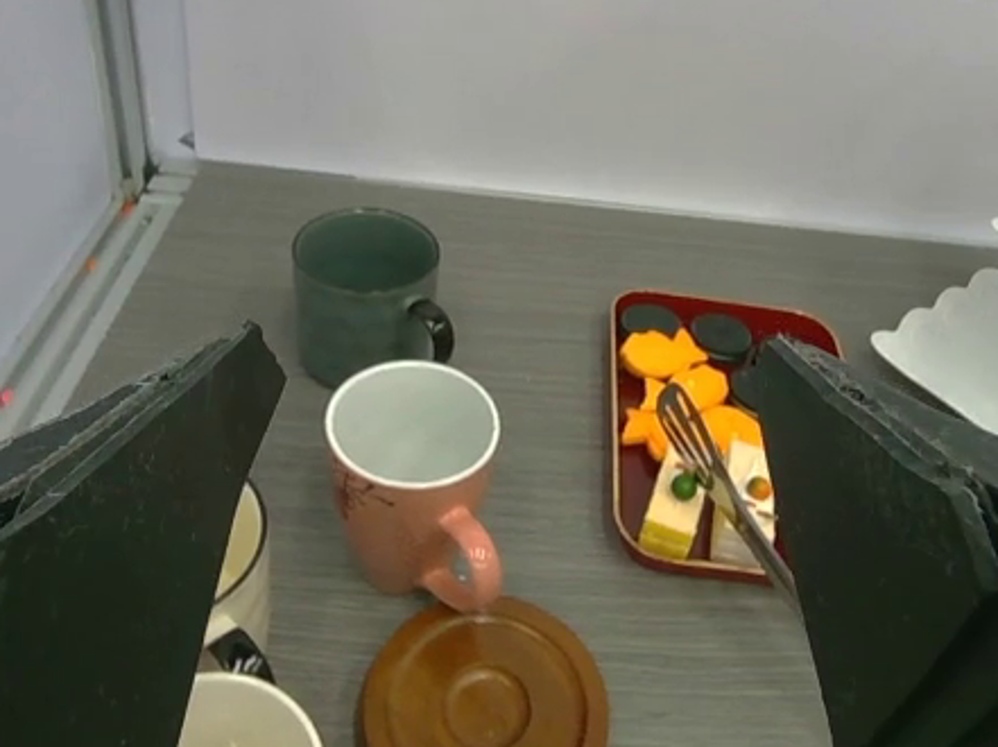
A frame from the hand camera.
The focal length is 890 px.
Sliding a ruler held flat across the picture from its bottom edge upward, which of the pink mug at x=410, y=426 or the dark green mug at x=365, y=263 does the ruler reach first?
Answer: The pink mug
If the photo is cropped starting at the upper edge, would the dark green mug at x=365, y=263 be removed before the pink mug at x=410, y=426?
Answer: Yes
